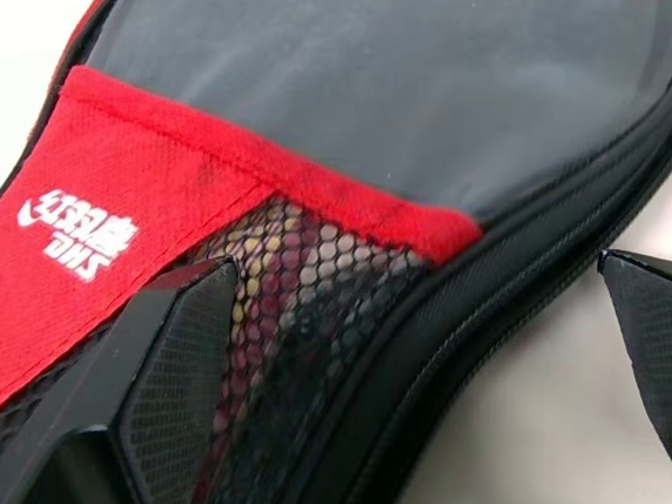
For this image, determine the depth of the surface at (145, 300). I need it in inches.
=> Looks like 3.0 in.
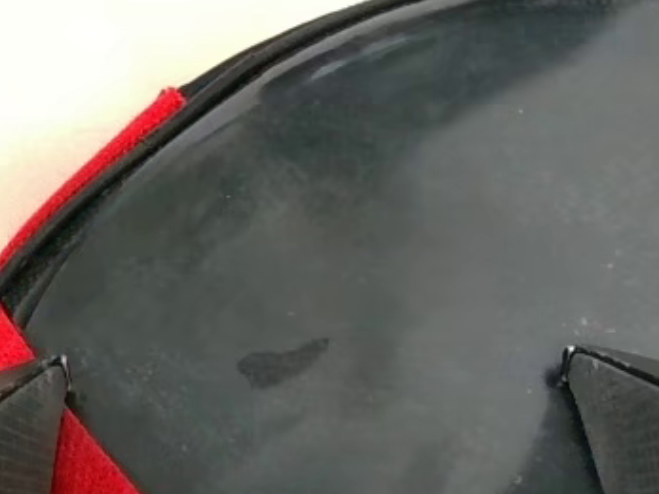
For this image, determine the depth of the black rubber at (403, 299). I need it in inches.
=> Looks like 4.5 in.
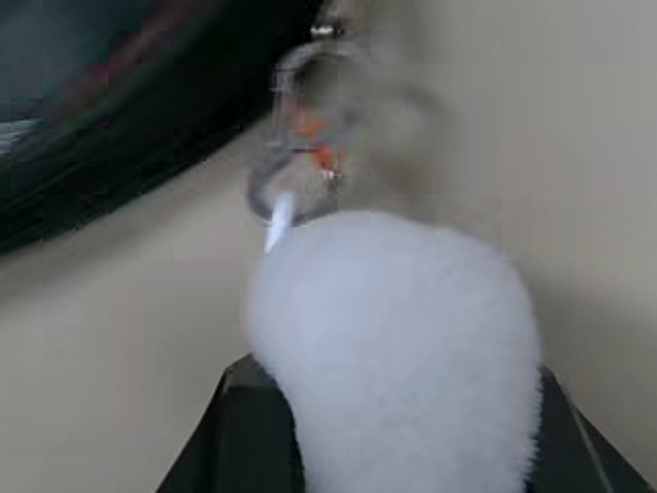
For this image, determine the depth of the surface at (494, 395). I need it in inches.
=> Looks like 2.7 in.
